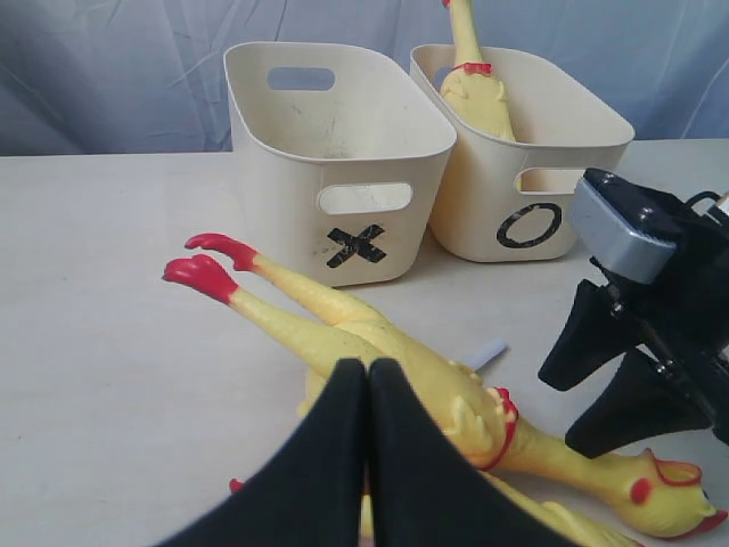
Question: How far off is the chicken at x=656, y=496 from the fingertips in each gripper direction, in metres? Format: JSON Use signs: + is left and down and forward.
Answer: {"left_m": -0.175, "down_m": 0.189, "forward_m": 0.167}

